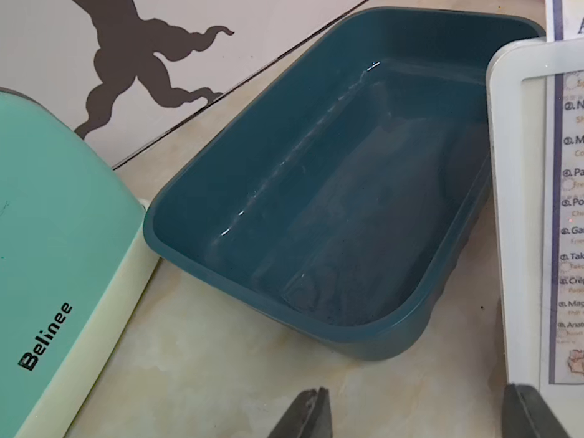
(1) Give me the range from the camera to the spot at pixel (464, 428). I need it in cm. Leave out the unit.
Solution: 24.9
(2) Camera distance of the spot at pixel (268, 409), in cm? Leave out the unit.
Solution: 31.0
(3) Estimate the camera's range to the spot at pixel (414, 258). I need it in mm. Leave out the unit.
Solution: 332
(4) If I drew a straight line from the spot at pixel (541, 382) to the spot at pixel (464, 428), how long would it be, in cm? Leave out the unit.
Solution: 8.1
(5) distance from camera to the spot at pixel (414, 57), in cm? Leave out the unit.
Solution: 47.5
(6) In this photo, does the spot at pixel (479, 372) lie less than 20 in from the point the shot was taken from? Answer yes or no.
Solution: Yes
